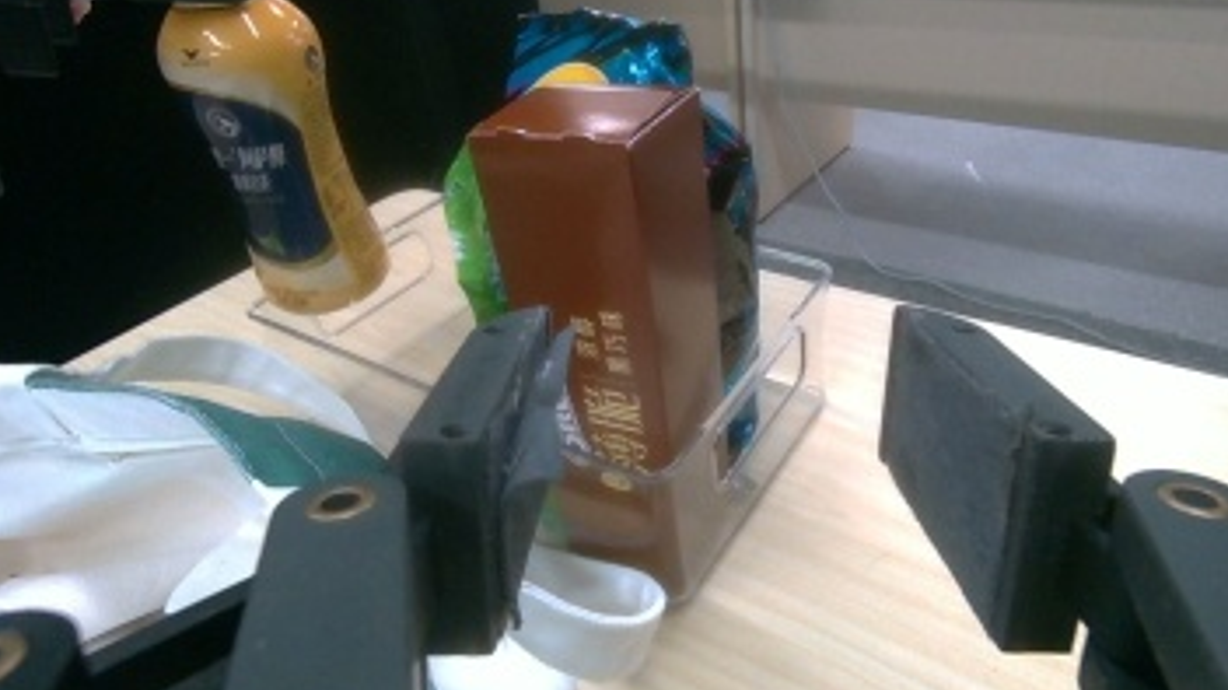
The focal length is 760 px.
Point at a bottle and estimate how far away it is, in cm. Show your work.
Pixel: (239, 50)
Edge pixels: (217, 5), (355, 300)
Span in the image = √((355 - 217)² + (300 - 5)²) = 326 px
Real span ≈ 12.8 cm
Distance = focal length × real span / span in the image = 760 × 12.8 / 326 = 29.8 cm
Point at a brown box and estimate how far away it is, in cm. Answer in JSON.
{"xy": [589, 166], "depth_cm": 20.6}
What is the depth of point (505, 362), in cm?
8.7
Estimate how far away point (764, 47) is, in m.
1.619
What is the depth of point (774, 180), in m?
1.880
